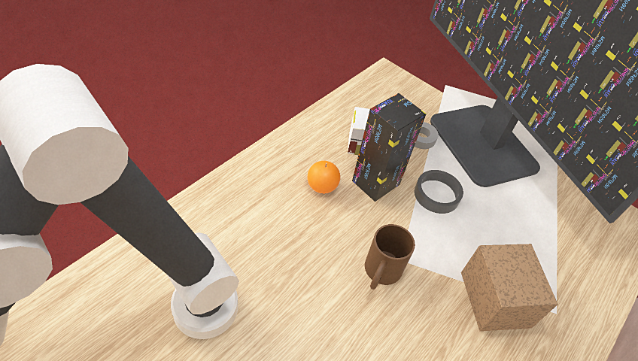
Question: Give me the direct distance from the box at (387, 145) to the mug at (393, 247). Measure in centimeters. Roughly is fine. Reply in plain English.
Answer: 18 centimeters

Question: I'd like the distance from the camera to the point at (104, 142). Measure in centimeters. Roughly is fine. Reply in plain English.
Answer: The point at (104, 142) sits about 36 centimeters away.

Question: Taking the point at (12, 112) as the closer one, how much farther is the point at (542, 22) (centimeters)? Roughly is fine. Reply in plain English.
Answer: Looks like 49 centimeters.

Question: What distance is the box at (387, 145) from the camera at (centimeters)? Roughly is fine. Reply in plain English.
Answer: 82 centimeters from the camera.

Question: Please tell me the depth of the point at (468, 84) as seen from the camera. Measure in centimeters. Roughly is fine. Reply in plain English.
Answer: 261 centimeters, roughly.

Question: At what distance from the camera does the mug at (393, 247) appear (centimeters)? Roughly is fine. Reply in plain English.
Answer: Approximately 84 centimeters.

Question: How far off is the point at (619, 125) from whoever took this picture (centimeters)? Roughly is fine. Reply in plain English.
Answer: 75 centimeters.

